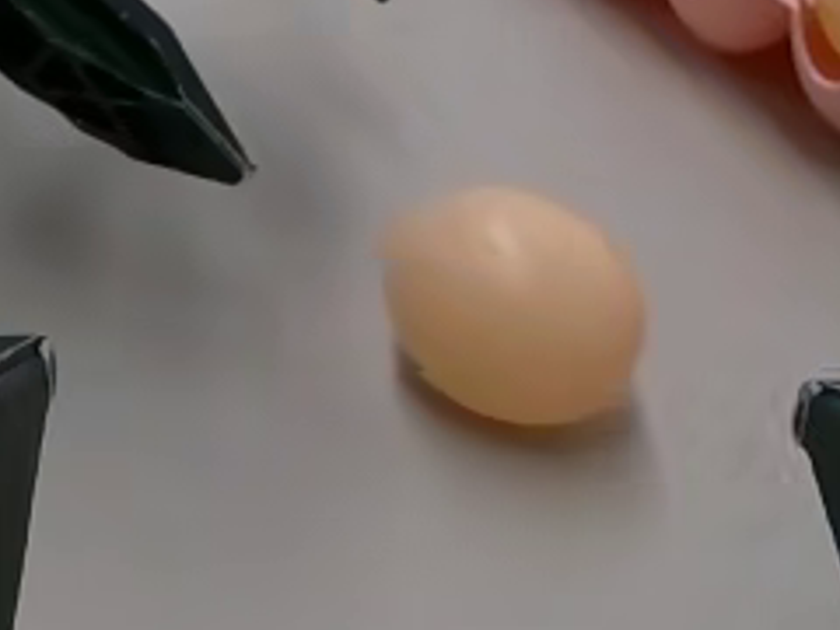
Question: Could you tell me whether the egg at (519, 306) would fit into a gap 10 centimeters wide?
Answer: Yes

